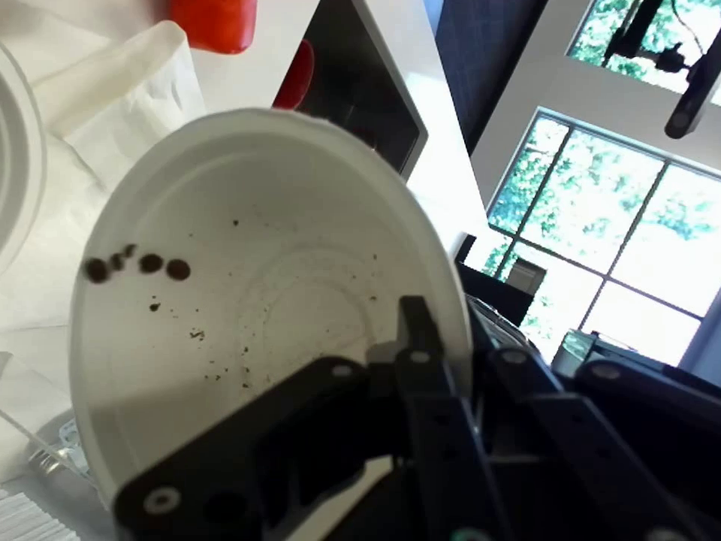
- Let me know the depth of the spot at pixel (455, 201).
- 143.1cm, roughly.
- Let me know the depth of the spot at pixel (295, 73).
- 61.3cm, roughly.
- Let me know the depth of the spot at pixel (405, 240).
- 15.4cm, roughly.
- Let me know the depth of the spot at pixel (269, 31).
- 44.6cm, roughly.
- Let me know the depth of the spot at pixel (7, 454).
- 39.1cm, roughly.
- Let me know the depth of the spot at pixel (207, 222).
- 18.7cm, roughly.
